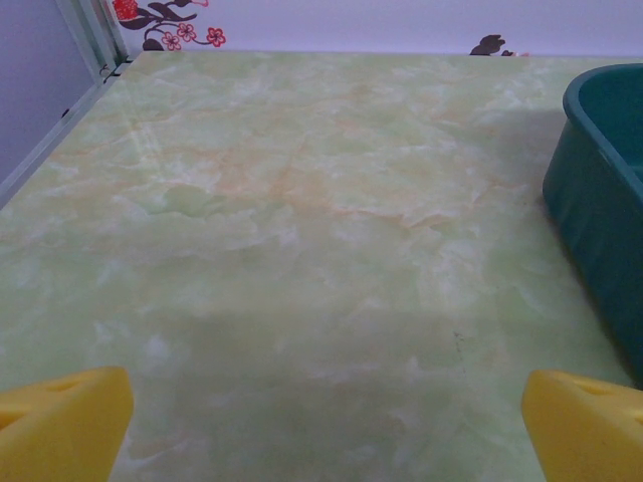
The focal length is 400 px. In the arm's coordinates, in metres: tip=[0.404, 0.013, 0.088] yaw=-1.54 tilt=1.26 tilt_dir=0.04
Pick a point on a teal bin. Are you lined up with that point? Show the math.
Teal bin: pixel (593, 186)
Where the gripper would land if it went straight down: (329, 452)
Error right in the image ≈ 0.117 m
Error up in the image ≈ 0.095 m
Image right, in the arm's axes = (cos(yaw), sin(yaw)) = (cos(-1.54), sin(-1.54)) = (0.031, -1.000)
Image up, in the arm's axes = (-sin(yaw), cos(yaw)) = (1.000, 0.031)
Move = error right × image right + error up × image up = 0.117 × (0.031, -1.000) + 0.095 × (1.000, 0.031) = (0.099, -0.114) m
Target = tip + move = (0.404, 0.013) + (0.099, -0.114) = (0.503, -0.101) m
Length of the move = √(0.099² + (-0.114)²) = 0.151 m
Lined up (within 0.02 m)? 0.151 ≥ 0.02, so no
